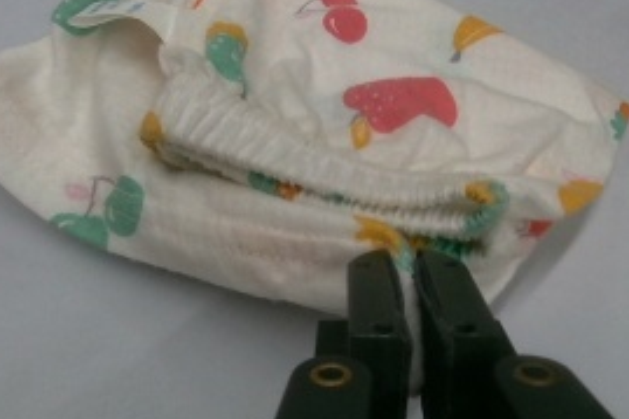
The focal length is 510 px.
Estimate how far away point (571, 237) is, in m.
0.159
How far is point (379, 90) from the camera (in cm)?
14.4
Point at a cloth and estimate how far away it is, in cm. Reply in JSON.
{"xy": [253, 129], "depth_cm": 11.3}
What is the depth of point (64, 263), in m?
0.132
